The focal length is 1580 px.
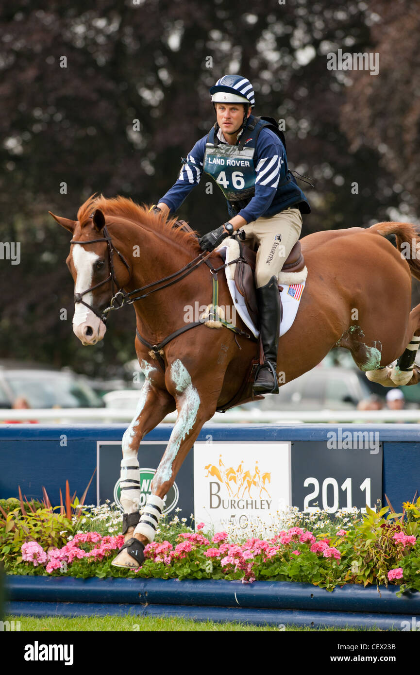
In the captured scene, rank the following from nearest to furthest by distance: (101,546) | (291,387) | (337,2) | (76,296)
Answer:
(76,296), (101,546), (291,387), (337,2)

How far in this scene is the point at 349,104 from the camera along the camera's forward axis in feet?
109

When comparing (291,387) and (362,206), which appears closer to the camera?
(291,387)

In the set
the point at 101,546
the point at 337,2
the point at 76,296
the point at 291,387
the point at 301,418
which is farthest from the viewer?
the point at 337,2

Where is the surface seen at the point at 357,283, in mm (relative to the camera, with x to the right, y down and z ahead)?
(1128, -414, 12070)

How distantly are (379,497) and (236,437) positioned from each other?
47.5 inches

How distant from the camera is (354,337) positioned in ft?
40.2

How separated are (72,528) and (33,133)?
84.3 feet

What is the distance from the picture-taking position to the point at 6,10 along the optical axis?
35.9 metres

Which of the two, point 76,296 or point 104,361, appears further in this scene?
point 104,361

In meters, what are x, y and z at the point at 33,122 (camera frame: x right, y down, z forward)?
(-4.09, -4.99, 36.66)

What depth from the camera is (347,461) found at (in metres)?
12.0

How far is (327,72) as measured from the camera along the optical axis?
1449 inches

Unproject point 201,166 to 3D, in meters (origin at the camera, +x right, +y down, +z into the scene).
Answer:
(-0.06, -1.23, 11.34)

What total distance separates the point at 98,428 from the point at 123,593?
2.00m

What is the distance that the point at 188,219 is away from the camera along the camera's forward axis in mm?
36094

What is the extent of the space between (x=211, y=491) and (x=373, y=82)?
20.8m

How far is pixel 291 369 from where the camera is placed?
440 inches

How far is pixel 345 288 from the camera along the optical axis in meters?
11.9

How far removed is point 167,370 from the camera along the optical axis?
10.2m

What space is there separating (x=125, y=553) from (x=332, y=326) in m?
2.89

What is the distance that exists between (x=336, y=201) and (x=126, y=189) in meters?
5.12

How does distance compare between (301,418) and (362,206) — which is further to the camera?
(362,206)
